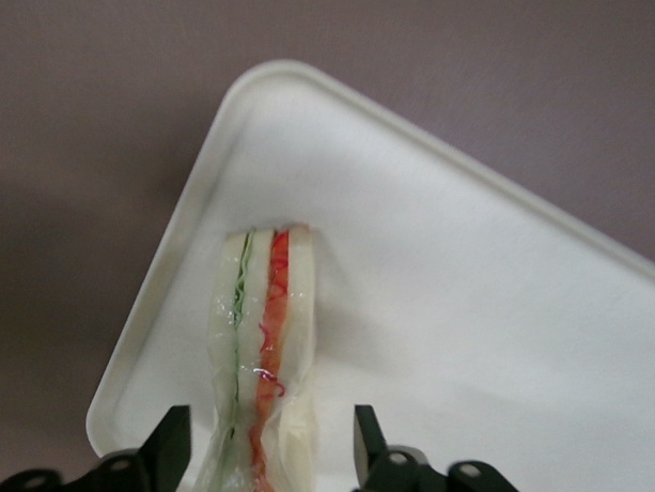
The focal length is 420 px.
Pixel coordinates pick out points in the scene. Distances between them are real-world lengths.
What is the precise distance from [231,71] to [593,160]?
0.190 meters

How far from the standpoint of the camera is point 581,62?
0.660 feet

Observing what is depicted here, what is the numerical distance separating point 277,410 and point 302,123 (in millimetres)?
139

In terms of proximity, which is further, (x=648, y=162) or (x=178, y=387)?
(x=178, y=387)

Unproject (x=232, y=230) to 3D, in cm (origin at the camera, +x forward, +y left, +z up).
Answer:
(22.9, 5.2, 0.8)

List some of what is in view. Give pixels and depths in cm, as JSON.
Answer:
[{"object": "tray", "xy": [464, 314], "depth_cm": 23.0}]

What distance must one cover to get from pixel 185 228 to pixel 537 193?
190 millimetres

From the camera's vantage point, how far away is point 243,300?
0.186m

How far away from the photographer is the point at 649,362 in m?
0.228

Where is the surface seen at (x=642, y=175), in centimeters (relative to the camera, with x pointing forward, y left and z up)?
(21.0, -16.0, 3.5)

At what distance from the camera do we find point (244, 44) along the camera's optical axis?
0.210 m

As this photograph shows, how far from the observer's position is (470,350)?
0.233 meters

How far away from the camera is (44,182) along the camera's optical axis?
0.233 metres

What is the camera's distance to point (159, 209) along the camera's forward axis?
231mm

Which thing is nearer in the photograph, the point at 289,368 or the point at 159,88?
the point at 289,368

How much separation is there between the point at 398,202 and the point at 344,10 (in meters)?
0.098

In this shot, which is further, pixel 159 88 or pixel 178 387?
pixel 178 387

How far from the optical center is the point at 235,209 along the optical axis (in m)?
0.227
